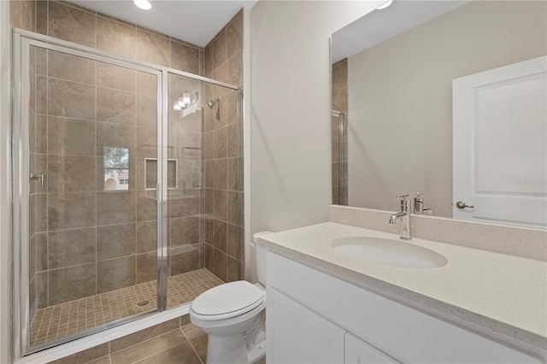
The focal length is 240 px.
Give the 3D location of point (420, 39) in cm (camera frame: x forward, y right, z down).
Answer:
(109, 66, -64)

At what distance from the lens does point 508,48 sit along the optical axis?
0.85m

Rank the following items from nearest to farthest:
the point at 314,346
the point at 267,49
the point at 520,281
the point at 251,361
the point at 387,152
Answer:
the point at 520,281
the point at 314,346
the point at 387,152
the point at 251,361
the point at 267,49

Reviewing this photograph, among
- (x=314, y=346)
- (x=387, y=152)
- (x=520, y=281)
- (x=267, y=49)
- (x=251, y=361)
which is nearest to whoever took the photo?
(x=520, y=281)

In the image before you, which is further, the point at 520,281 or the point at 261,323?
the point at 261,323

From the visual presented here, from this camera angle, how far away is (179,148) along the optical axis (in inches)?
82.1

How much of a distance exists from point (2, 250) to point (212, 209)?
1.37 meters

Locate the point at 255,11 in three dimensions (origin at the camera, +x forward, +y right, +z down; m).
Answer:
(2.06, -0.16, -1.45)

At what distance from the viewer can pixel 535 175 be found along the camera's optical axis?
0.79 metres

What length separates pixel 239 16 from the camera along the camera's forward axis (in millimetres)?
2160

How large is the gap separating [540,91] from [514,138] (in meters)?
0.16

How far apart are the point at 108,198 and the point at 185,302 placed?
105 cm

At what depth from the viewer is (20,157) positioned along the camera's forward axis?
1.43 meters

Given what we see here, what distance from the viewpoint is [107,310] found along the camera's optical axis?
5.91ft

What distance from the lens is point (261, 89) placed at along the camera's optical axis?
2.02 meters

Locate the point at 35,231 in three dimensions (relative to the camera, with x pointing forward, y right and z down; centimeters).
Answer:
(161, -159, 33)

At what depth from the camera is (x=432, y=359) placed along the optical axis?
552 mm

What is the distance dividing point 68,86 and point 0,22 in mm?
633

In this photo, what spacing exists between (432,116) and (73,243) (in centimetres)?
251

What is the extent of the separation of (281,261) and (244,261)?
1250mm

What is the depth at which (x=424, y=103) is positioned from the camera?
108 cm

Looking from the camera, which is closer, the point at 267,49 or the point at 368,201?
the point at 368,201

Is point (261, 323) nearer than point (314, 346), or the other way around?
point (314, 346)
